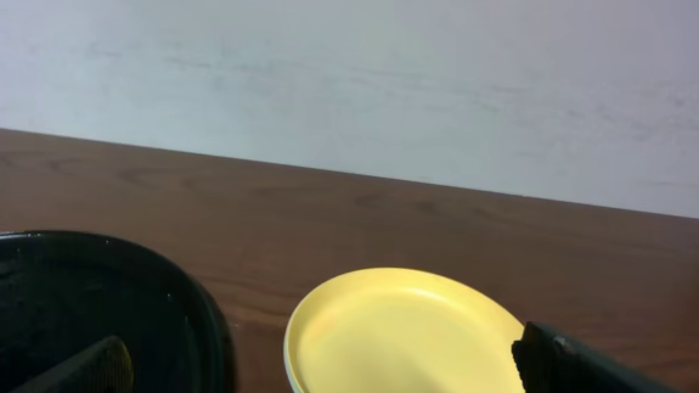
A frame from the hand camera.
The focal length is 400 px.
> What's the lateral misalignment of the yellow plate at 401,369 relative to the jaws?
6.6 cm to the right.
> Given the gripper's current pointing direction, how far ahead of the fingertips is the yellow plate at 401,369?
Roughly 15.0 cm.
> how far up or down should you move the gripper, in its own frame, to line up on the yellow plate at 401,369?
15.5 cm down.
